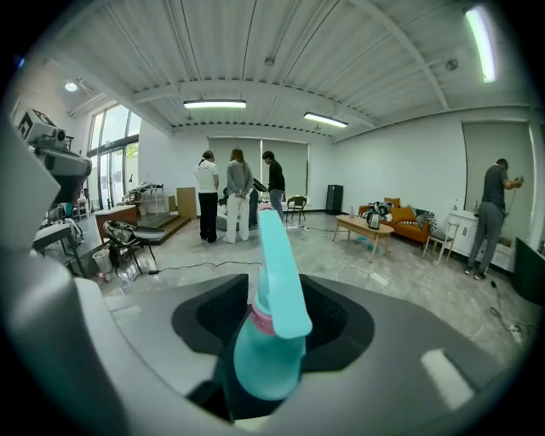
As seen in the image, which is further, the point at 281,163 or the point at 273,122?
the point at 281,163

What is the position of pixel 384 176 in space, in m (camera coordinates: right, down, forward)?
(2.950, -1.005, 2.700)

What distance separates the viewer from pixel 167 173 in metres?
3.291

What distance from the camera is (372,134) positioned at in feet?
9.137

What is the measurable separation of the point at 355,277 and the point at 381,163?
3219 mm

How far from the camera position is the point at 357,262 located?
152.9 cm

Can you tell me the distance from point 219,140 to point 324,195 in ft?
13.469

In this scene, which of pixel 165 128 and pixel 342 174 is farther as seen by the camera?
pixel 342 174

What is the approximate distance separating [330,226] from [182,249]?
322.6 centimetres

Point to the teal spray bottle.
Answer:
(260, 352)

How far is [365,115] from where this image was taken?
2.325m

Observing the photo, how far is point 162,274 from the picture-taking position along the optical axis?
3.924ft

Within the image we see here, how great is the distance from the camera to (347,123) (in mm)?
2483

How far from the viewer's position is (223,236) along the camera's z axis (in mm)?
2461

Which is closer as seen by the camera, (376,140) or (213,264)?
(213,264)

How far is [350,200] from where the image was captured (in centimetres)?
391.4

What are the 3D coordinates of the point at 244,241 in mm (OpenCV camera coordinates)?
(-505, 483, 2273)

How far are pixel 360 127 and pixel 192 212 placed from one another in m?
5.763
